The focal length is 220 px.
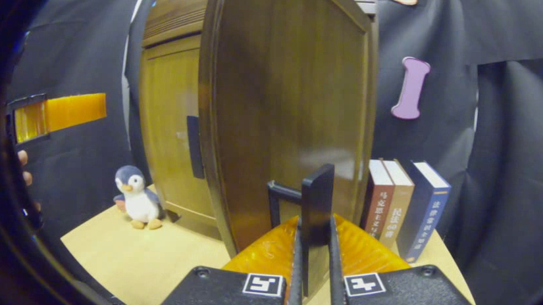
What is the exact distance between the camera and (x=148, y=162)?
54.4cm

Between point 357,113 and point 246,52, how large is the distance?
22.6cm

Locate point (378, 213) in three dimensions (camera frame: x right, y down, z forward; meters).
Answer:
(0.223, 0.157, 0.394)

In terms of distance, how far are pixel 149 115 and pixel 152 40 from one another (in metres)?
0.212

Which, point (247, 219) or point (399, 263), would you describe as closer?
point (399, 263)

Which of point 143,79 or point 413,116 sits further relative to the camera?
point 413,116

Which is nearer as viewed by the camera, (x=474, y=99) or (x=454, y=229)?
(x=474, y=99)

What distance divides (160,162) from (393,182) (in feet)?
1.866

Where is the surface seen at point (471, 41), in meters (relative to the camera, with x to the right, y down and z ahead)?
(0.883, -0.570, 0.492)

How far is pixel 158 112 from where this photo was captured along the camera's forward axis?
0.458 metres

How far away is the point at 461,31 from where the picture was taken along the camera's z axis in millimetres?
540

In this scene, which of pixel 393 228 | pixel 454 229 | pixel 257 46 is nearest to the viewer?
pixel 257 46

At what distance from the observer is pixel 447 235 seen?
0.826 metres

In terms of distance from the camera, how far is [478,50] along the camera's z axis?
0.459 m

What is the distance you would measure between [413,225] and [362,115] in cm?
34.8

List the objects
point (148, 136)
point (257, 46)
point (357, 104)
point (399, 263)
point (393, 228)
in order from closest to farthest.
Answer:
point (399, 263) → point (257, 46) → point (357, 104) → point (393, 228) → point (148, 136)

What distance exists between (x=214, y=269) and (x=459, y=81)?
1152 millimetres

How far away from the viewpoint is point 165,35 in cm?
37.0

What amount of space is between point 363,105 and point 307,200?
260mm

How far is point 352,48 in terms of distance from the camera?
23.4 cm

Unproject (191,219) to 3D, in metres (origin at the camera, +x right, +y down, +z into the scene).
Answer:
(-0.291, 0.271, 0.680)

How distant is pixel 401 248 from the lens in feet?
1.493

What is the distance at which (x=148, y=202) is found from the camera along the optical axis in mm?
610
